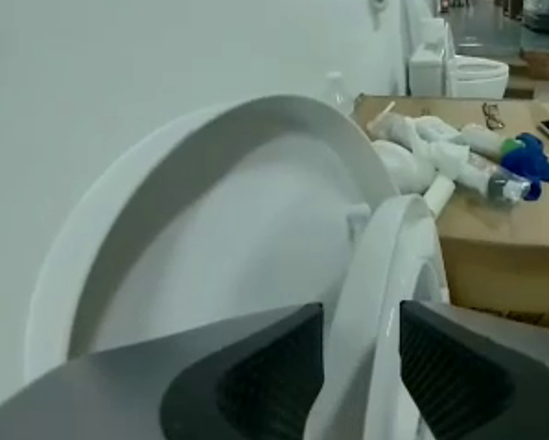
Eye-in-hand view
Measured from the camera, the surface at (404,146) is 532 millimetres away.
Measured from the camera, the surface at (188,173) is 126 millimetres away.
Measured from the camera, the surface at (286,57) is 508 millimetres away.
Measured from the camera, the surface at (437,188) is 424 millimetres away.
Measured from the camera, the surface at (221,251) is 156 millimetres away.
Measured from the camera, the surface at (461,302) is 466 millimetres away.
